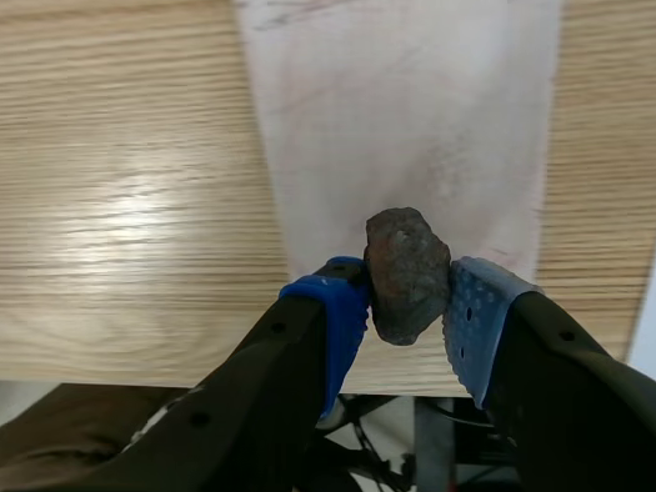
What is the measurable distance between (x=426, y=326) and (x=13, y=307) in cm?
14.1

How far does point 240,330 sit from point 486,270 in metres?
0.081

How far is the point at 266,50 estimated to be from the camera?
10.5 centimetres

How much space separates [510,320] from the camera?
4.30 inches

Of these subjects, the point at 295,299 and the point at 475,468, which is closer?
the point at 295,299

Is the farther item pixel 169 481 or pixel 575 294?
pixel 575 294

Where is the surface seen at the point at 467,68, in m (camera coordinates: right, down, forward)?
(0.028, -0.036, 0.100)

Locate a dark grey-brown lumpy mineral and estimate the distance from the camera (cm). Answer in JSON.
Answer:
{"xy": [406, 275], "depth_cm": 12.7}

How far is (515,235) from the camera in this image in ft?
0.383

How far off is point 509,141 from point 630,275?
5.6 cm

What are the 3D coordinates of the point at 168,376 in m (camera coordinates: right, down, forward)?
(-0.058, 0.048, 0.178)

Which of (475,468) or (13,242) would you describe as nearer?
(13,242)

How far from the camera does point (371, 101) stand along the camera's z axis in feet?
0.349

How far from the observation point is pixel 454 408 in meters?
0.415

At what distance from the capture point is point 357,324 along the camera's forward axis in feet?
0.441

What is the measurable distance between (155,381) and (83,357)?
0.027 meters

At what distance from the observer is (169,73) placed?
121 mm

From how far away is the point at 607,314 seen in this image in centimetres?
13.4

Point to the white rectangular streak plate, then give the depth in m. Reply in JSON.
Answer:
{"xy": [410, 103], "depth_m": 0.105}
